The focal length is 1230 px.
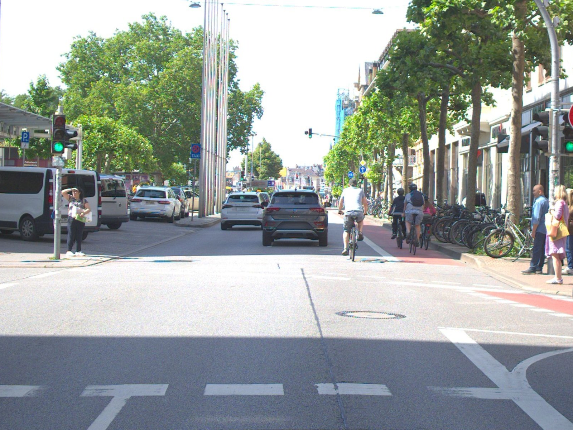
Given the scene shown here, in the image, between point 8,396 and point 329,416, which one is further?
point 8,396

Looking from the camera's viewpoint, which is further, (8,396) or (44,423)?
(8,396)

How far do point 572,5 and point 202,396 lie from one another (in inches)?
730

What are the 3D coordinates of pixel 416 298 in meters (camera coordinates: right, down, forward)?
(1.86, 1.18, 17.50)

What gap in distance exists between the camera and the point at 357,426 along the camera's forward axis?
806 cm

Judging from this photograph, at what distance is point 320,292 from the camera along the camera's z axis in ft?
57.6

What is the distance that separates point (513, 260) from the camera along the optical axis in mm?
26574

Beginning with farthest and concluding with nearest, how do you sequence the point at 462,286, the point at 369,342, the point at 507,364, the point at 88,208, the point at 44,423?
the point at 88,208 → the point at 462,286 → the point at 369,342 → the point at 507,364 → the point at 44,423

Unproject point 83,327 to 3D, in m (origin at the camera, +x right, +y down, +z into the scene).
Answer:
(-2.19, 1.21, 13.31)

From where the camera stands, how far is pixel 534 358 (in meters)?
11.7

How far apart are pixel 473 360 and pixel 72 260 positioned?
49.3ft

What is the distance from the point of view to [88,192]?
27.2 m

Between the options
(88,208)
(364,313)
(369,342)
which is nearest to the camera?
(369,342)

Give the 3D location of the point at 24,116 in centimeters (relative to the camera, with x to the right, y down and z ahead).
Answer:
(-1163, -433, 5449)

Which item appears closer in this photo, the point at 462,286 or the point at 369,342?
the point at 369,342

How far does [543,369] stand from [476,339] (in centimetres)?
195

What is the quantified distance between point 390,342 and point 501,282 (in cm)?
946

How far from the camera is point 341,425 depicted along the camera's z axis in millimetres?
8093

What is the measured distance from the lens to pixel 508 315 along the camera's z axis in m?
15.6

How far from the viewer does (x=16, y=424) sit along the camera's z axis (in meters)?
8.15

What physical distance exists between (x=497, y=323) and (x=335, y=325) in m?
2.11

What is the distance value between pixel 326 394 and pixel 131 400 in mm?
1471

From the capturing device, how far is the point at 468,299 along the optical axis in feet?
58.6
